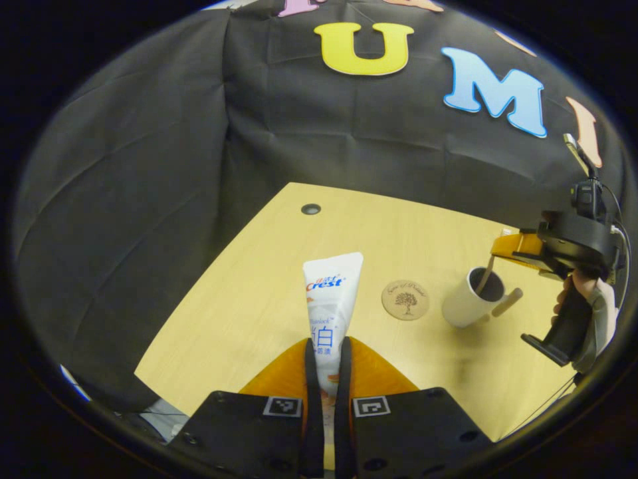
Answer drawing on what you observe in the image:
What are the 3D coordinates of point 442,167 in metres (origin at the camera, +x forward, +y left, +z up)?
(0.616, -0.431, 0.292)

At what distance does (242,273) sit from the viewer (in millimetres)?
447

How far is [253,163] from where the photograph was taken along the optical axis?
884 mm

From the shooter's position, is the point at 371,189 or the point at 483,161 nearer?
the point at 483,161

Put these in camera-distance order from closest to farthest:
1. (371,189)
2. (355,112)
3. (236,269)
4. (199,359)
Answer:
(199,359) → (236,269) → (355,112) → (371,189)

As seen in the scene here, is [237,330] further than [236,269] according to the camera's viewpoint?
No

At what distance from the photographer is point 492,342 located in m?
0.27

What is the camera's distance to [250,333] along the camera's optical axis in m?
0.34

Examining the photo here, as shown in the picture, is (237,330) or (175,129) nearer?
(237,330)

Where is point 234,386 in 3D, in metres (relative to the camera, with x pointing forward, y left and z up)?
(0.254, 0.146, -0.278)

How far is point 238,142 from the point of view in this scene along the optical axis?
825 millimetres

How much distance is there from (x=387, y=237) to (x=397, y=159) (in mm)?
383

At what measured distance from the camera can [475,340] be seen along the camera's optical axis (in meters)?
0.29

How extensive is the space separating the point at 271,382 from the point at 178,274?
0.96 m

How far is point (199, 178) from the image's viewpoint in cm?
79.5

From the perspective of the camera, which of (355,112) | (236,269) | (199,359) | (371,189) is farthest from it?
(371,189)

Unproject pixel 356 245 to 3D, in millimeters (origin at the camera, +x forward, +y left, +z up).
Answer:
(508, -91, -17)

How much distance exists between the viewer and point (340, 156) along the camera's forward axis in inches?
30.12

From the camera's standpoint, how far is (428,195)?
715 mm

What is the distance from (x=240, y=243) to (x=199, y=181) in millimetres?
521

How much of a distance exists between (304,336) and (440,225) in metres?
0.52

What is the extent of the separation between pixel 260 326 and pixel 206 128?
0.90 meters

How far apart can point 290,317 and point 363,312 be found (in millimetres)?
137
